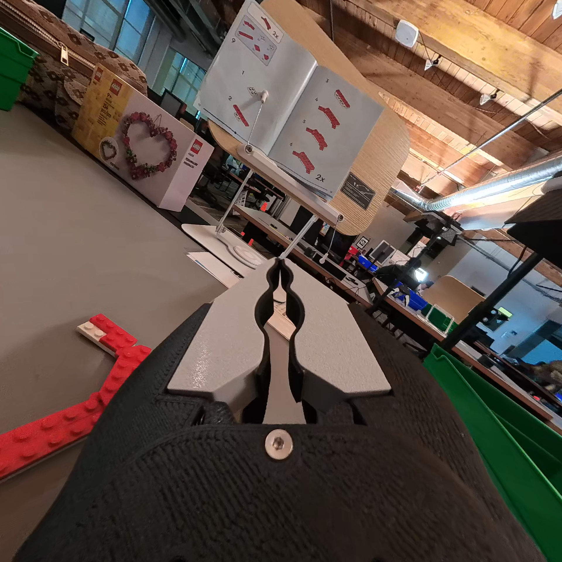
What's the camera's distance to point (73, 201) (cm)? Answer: 27.8 centimetres
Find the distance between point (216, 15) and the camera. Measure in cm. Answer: 490.1 centimetres
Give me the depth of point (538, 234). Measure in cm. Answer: 37.6 centimetres
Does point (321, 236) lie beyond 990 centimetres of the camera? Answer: no
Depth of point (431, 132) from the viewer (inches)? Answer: 181.4 inches
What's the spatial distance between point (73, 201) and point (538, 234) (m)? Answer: 0.664 metres
